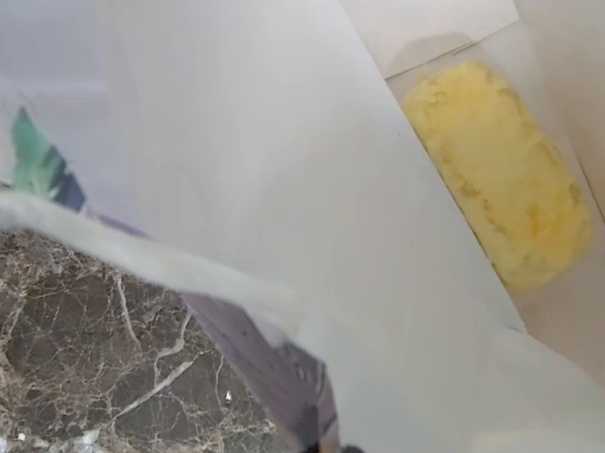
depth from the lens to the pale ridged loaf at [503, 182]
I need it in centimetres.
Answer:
I'd estimate 19.2 centimetres.
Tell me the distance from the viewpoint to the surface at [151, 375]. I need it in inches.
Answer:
The camera is 11.0 inches from the surface at [151, 375].
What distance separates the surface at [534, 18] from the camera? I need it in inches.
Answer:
Roughly 7.4 inches from the viewpoint.
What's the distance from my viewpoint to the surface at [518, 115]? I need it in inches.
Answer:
Maybe 7.6 inches.
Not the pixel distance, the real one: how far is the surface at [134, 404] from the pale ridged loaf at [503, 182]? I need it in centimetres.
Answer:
Just about 21.1 centimetres.
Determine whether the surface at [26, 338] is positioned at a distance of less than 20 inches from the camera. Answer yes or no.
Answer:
yes
